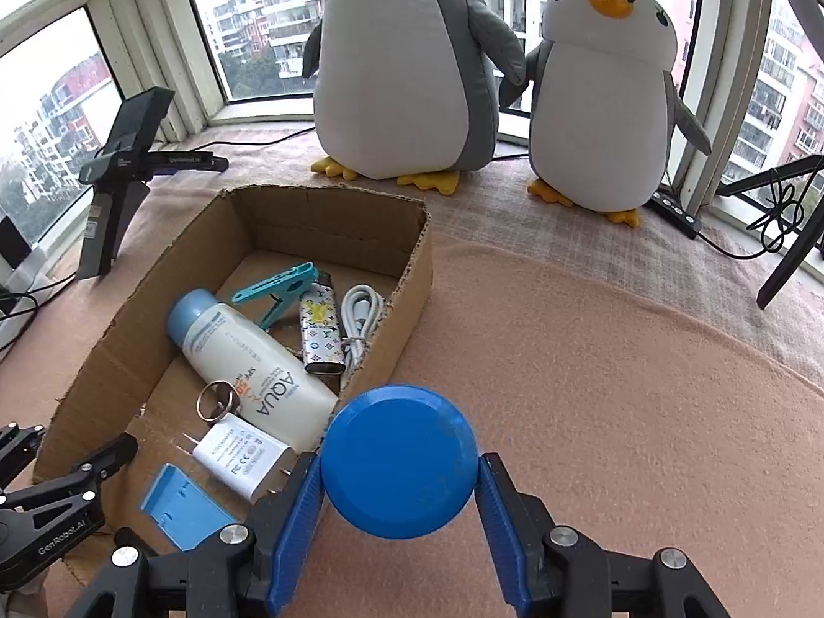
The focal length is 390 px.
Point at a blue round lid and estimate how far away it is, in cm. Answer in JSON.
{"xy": [401, 453], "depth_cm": 10.8}
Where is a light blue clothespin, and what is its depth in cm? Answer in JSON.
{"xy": [287, 286], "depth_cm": 22.2}
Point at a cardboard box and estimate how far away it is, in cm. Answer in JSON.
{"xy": [135, 383], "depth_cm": 22.0}
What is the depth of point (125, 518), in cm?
18.6
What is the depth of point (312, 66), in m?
0.290
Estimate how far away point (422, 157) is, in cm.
29.7
